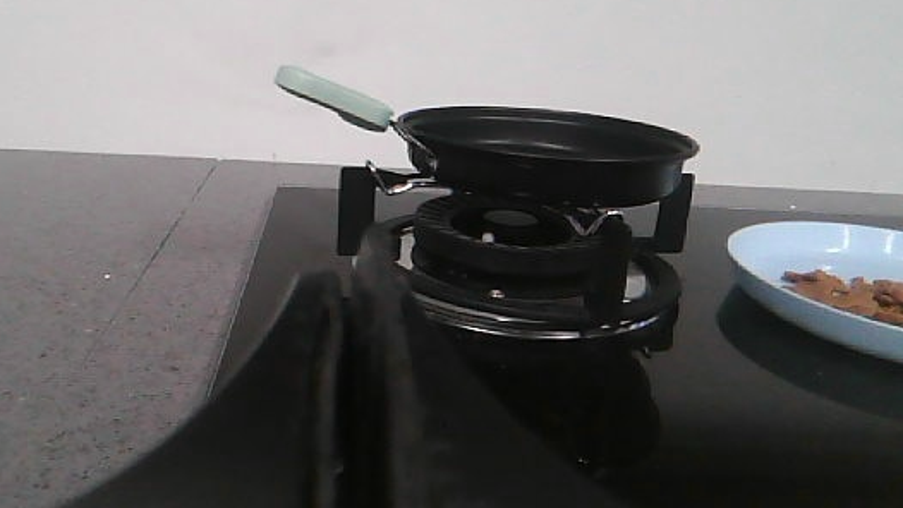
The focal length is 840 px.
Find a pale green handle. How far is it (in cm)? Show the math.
Pixel: (359, 110)
Opposite edges: (276, 73), (390, 122)
Size in pixels = sqrt((390 - 276)**2 + (122 - 73)**2) = 124 px
Real size ~ 6.3 cm
Depth = focal length * real size / size in pixels = 840 * 6.3 / 124 = 42.7 cm
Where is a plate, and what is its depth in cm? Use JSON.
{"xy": [766, 249], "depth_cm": 53.2}
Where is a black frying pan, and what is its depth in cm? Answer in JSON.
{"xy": [599, 175], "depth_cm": 40.5}
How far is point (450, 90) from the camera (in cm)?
74.9
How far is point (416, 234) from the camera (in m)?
0.476
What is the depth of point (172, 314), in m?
0.429
